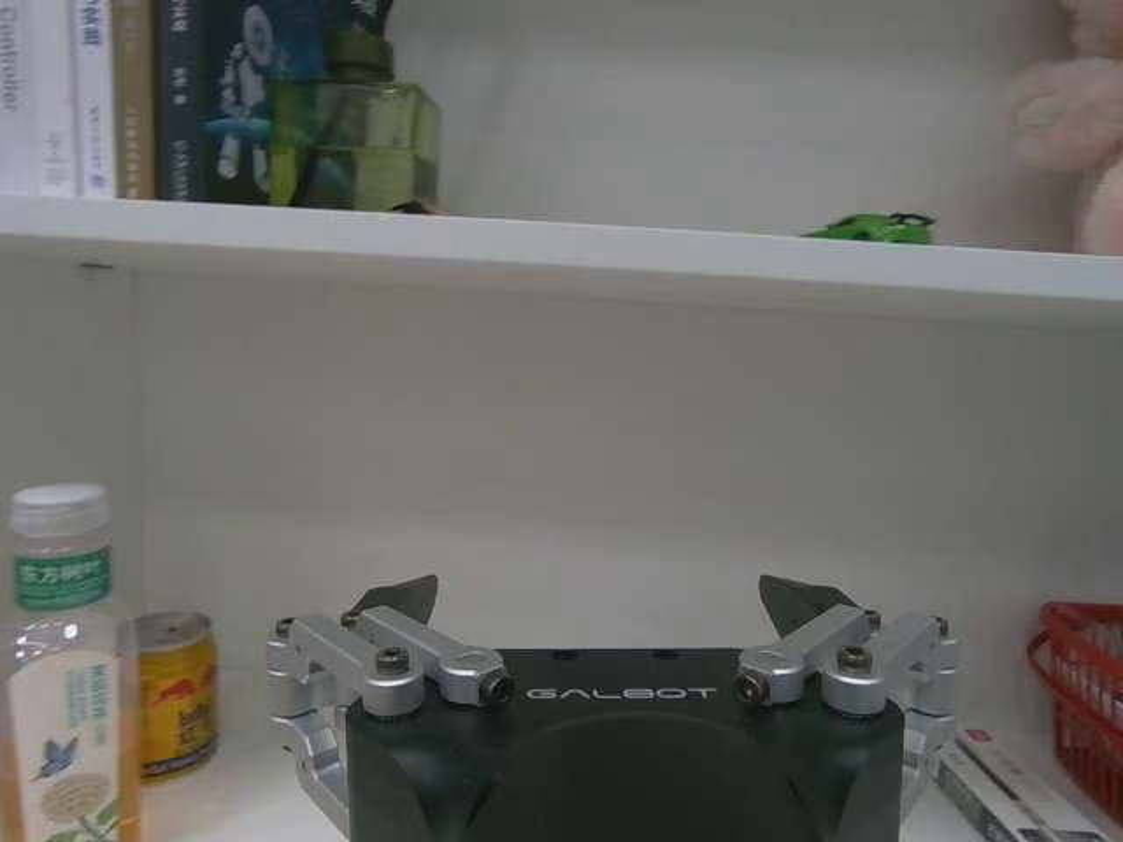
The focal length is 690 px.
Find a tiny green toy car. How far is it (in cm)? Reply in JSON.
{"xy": [872, 227], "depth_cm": 34.4}
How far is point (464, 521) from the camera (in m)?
0.56
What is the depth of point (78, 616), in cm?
35.2
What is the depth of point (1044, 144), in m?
0.42
